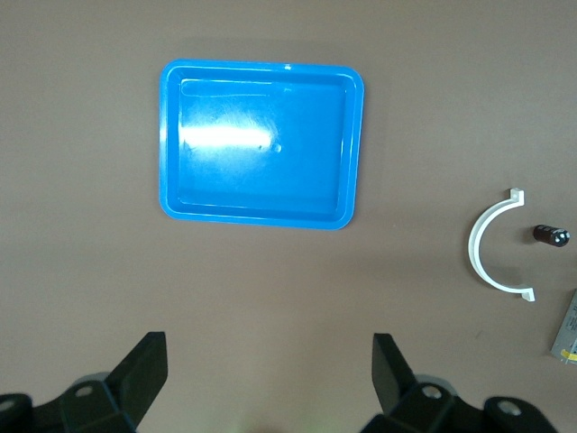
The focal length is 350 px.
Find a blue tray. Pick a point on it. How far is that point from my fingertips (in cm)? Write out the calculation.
Where the fingertips would meet: at (269, 352), depth ≈ 16.4 cm
Blue tray: at (259, 137), depth ≈ 60.2 cm
Forward = object depth - fingertip depth = 60.2 - 16.4 = 43.8 cm
Right of the fingertips ≈ -4.5 cm
Down from the fingertips ≈ -20.5 cm
Distance = √(forward² + right² + down²) = √(43.8² + (-4.5)² + (-20.5)²) = 48.6 cm
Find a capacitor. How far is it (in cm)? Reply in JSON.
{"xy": [555, 236], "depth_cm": 55.4}
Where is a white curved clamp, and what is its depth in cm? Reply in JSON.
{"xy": [517, 194], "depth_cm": 57.3}
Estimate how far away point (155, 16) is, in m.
0.58
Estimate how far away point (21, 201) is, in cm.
64.0
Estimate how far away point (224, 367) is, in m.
0.67
